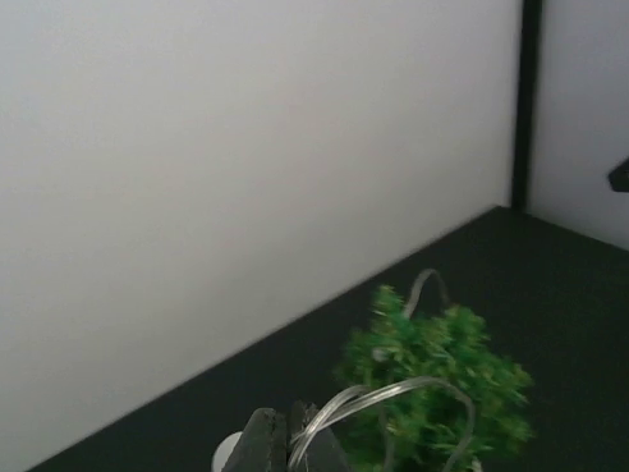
Input: Estimate depth: pixel (214, 95). [centimetres]
Output: Maybe 67.1 cm.
Input: Is the separation between the tree located at (459, 340) and the camera under 100 cm?
Output: yes
Input: Is pixel (474, 267) more remote from the camera than pixel (538, 187)?
Output: no
Input: I need to know: is pixel (217, 111) over 30 cm from the camera?
Output: yes
Input: Which of pixel (494, 209) and pixel (217, 196) is the camera farther from?
Output: That's pixel (494, 209).
Input: How far does the camera sit from pixel (517, 109) (centimetres)?
Output: About 103.4 cm from the camera.
